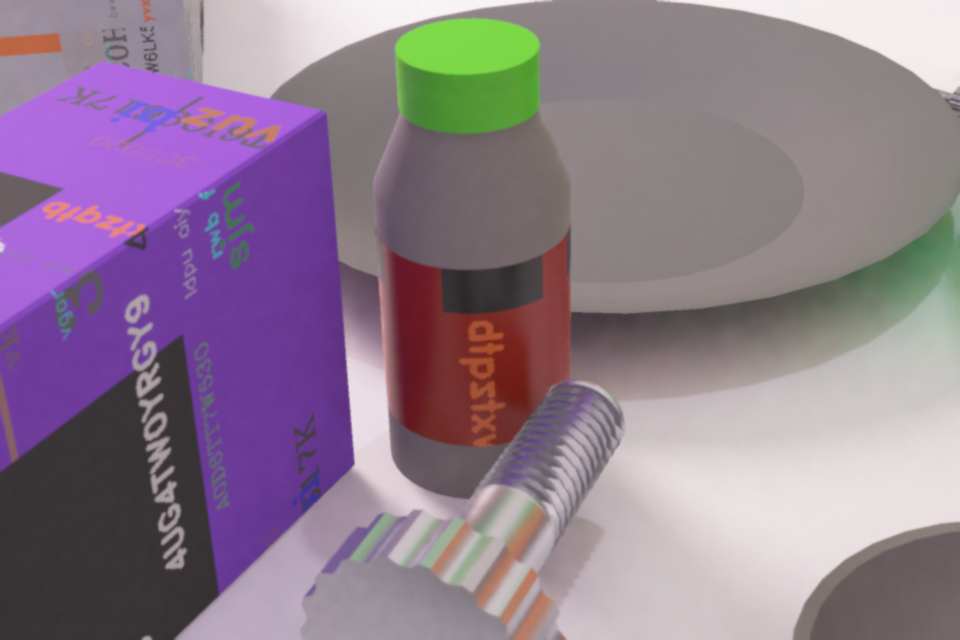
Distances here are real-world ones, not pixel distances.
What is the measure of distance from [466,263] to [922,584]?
11.2 centimetres

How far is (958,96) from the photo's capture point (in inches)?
21.41

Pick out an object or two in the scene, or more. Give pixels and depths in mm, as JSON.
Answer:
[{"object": "bolt", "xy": [462, 566], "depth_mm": 298}, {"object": "bottle", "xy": [469, 251], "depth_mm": 353}]

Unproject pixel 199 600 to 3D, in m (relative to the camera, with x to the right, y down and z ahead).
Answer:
(-0.059, 0.059, 0.354)

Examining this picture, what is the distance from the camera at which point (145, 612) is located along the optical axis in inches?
13.28

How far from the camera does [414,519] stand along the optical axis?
305mm

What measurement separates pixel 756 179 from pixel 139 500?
250mm

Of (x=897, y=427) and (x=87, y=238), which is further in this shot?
(x=897, y=427)

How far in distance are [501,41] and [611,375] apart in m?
0.109

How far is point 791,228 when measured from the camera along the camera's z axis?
48.3 centimetres

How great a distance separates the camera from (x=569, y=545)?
37.2 cm

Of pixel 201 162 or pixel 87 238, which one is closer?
pixel 87 238

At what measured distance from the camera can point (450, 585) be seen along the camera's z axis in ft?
0.963

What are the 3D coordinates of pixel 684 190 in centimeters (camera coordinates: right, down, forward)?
(6.1, -3.9, 50.6)

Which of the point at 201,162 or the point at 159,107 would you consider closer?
the point at 201,162

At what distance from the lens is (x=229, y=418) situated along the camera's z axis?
34.7 centimetres

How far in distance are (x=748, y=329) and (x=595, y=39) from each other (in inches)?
6.66

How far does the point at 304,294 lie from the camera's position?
361 mm
